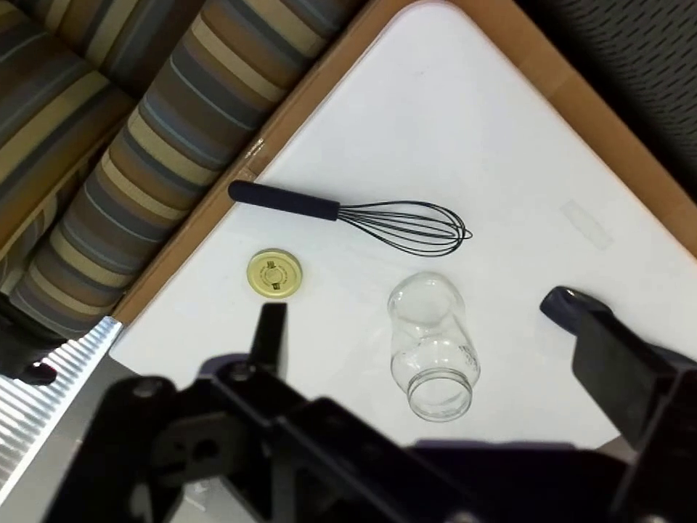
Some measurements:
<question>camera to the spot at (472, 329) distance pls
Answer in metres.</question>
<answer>0.677 meters</answer>
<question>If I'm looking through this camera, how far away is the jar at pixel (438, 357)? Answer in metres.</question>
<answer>0.507 meters</answer>
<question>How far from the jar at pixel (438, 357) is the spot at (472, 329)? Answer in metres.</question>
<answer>0.185 meters</answer>
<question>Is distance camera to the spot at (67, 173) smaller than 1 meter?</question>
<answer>yes</answer>
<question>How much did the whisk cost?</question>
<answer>Can't tell from the photo.</answer>
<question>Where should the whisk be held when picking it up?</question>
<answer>By its dark handle.</answer>
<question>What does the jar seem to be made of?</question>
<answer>It seems to be made of clear glass.</answer>
